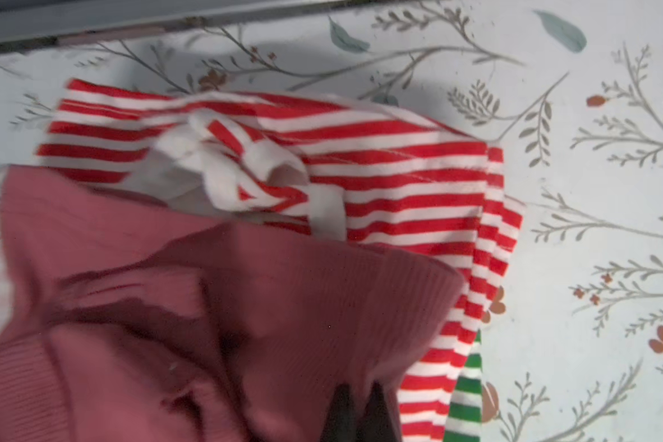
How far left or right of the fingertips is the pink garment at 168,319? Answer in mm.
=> Roughly 60mm to the left.
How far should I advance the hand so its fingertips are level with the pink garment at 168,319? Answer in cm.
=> 2.8cm forward.
